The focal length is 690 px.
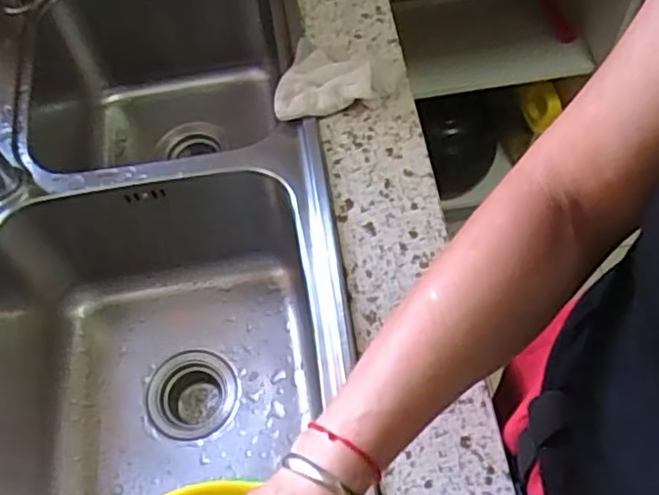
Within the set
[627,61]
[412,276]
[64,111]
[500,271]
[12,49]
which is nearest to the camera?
[627,61]

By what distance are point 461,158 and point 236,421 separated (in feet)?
2.51

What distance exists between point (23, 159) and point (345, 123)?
0.36m

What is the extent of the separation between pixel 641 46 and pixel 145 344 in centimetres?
70.3

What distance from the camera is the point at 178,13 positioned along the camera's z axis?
0.97 m

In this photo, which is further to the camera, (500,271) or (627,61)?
(500,271)

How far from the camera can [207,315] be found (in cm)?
88.4

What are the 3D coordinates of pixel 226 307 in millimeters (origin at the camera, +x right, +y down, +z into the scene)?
(-134, 78, 884)

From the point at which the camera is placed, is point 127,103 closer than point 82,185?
No

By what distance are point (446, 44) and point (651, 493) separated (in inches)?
42.52

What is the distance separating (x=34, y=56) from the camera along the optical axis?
92.6 centimetres

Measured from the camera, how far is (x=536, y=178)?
1.244 ft

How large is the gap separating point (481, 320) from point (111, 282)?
616 mm

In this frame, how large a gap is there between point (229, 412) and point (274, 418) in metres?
0.06

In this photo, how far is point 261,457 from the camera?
780 millimetres

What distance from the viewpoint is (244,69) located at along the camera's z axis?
1.01 m

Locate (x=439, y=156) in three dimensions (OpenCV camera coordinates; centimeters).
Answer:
(21.1, -17.5, 132.3)

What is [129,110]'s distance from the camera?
3.398ft

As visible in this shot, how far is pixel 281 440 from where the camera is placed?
2.586 ft

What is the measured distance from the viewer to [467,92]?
3.991 feet

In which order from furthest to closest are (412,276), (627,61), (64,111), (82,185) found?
(64,111)
(82,185)
(412,276)
(627,61)

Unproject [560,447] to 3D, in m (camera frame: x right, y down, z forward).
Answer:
(0.144, 0.125, 0.423)
